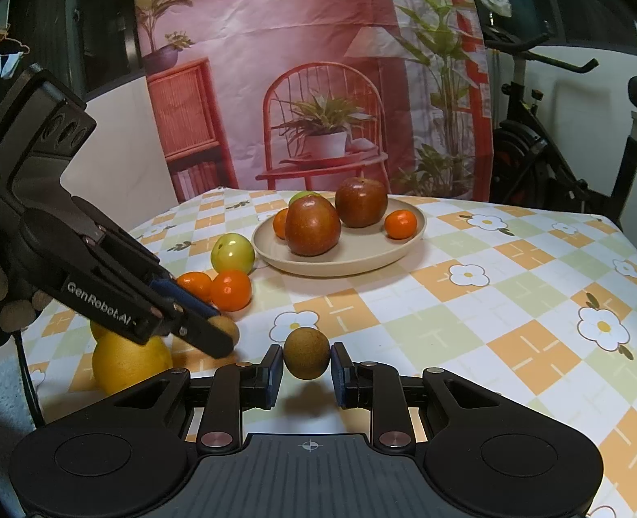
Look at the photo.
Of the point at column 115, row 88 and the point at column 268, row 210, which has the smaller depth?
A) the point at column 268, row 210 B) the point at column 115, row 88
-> A
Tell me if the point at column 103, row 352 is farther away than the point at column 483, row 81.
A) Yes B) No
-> B
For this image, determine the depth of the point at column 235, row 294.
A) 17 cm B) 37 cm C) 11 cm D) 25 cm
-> D
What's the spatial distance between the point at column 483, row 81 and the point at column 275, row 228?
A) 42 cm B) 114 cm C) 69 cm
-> B
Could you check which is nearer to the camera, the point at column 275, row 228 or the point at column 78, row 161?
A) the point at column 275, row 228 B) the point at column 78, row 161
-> A
